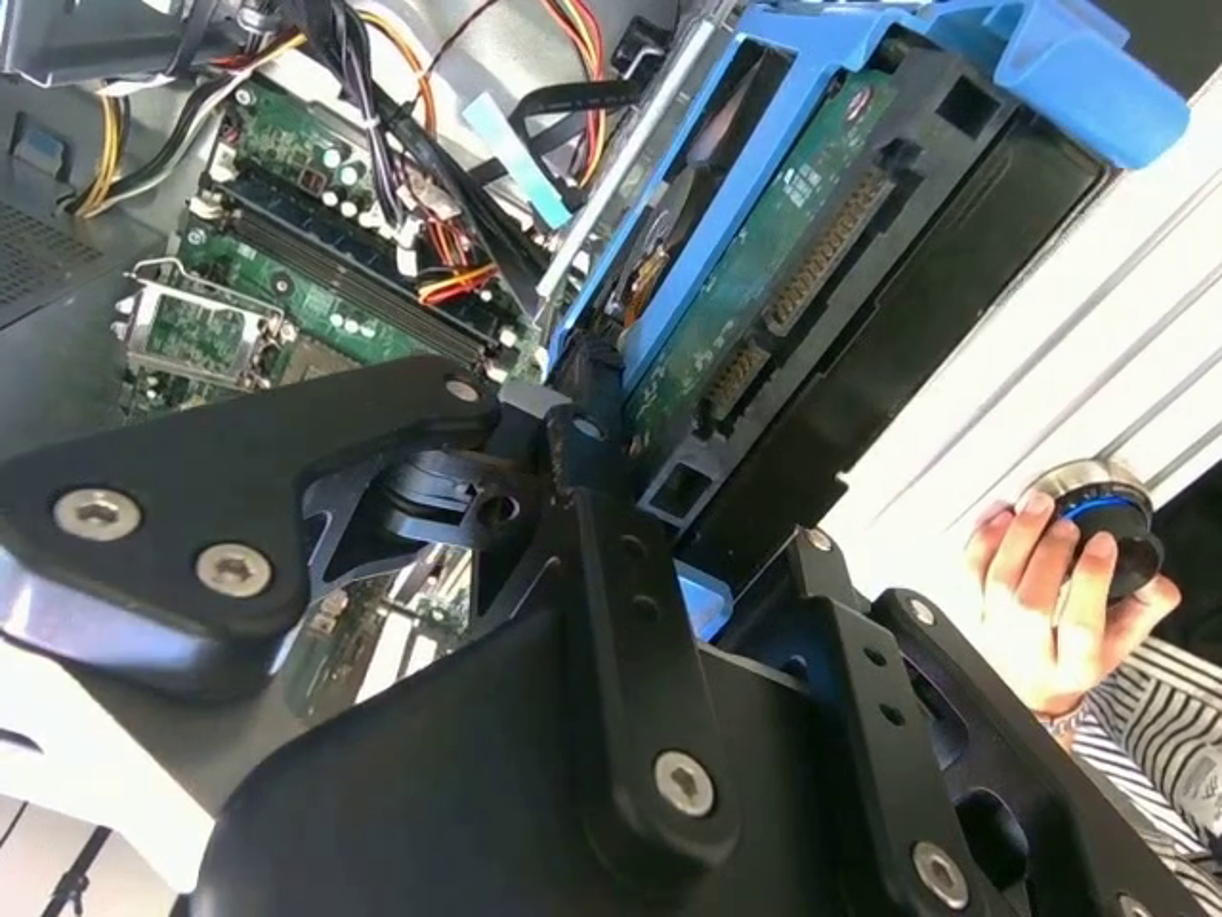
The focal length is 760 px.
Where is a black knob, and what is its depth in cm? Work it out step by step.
Pixel: (1100, 497)
Edge pixels: (1074, 462), (1144, 583)
Span in the image = sqrt((1144 - 1074)^2 + (583 - 462)^2) = 140 px
True span ≈ 7.4 cm
Depth = focal length * true span / span in the image = 760 * 7.4 / 140 = 40.2 cm
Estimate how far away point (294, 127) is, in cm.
33.4
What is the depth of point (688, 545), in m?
0.125
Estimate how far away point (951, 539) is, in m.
0.464
